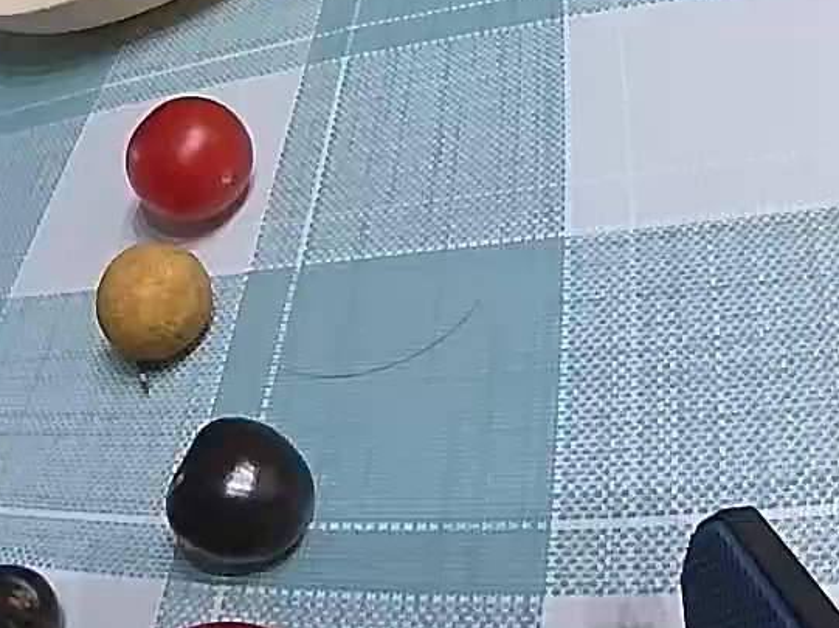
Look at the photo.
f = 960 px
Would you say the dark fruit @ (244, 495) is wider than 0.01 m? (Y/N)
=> Y.
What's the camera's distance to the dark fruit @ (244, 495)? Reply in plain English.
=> The dark fruit @ (244, 495) sits 16.2 cm from the camera.
